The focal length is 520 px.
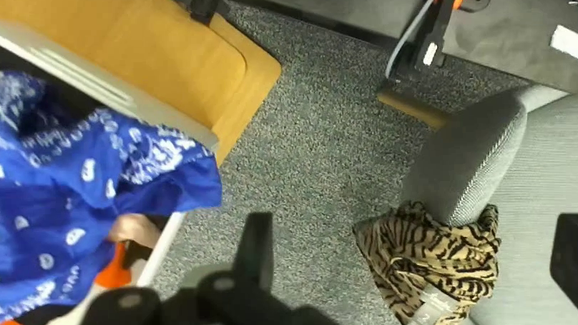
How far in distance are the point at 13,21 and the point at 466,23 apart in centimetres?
51.9

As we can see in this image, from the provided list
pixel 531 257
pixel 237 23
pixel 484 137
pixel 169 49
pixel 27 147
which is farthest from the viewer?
pixel 237 23

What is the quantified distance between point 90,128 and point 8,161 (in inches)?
2.87

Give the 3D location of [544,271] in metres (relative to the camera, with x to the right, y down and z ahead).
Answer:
(0.407, 0.173, 0.816)

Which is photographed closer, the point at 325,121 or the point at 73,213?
the point at 73,213

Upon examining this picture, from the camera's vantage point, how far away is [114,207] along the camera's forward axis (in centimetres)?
50.0

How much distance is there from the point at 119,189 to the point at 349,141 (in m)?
0.882

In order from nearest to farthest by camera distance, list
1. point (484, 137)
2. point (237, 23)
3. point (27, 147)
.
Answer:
point (27, 147) → point (484, 137) → point (237, 23)

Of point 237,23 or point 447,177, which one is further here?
point 237,23

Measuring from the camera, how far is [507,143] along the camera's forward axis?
51.2 cm

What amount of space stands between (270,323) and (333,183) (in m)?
1.250

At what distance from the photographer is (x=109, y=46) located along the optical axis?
0.647 meters

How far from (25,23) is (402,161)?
917 mm

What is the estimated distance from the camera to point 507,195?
80.3 centimetres

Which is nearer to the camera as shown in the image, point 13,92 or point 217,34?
point 13,92

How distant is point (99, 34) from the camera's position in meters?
0.645

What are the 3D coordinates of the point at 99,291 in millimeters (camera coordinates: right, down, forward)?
(-226, 154, 641)

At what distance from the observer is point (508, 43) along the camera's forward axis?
19.47 inches

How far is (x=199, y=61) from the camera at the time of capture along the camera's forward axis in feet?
2.115

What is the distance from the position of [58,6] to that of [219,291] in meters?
0.626

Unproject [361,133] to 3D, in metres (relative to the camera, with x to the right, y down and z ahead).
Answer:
(0.183, -0.074, 1.308)

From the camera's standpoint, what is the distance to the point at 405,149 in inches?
51.52

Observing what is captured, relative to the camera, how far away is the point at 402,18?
49.3cm
